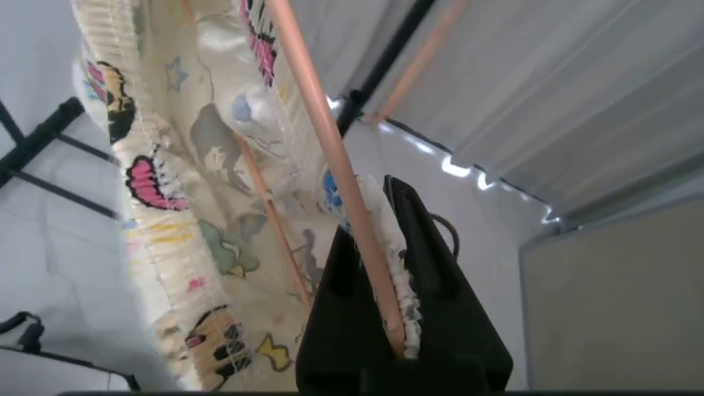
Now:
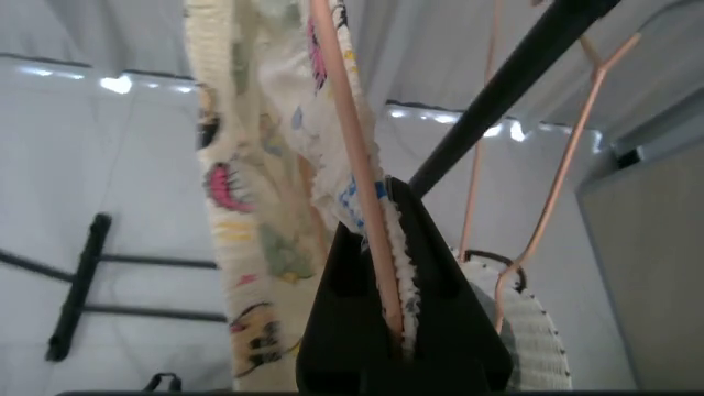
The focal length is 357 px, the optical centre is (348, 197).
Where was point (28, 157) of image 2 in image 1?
[26, 27]
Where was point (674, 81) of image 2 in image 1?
[617, 176]
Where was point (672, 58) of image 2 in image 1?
[618, 152]
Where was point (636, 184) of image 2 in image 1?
[571, 247]
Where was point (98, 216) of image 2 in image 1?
[72, 99]
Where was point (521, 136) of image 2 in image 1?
[484, 186]
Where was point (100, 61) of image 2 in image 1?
out of view
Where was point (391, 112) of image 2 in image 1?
[379, 124]
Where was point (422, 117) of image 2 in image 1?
[405, 138]
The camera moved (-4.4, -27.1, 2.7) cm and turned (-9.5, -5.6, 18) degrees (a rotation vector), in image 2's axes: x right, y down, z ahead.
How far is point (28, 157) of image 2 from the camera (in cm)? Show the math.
Match in image 1: (26, 27)
Lens distortion: small
With the camera's turn undone = (26, 27) rotated by (9.5, 5.6, -18) degrees = (21, 73)
Parallax in y = 73 − 157 = -84 px
Pixels from centre = 73 − 197 = -124 px
Depth = (focal length × move down − pixels from centre × move ahead) ÷ parallax = (357 × (-27.1) − (-124) × 2.7) ÷ (-84) = (-9674.7 − (-334.8)) ÷ (-84) = -9339.9 ÷ (-84) = 111.2 cm
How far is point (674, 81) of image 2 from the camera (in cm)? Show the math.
Match in image 1: (617, 176)
Lens distortion: too large to triangulate
Depth by eye ≈ 130.3 cm
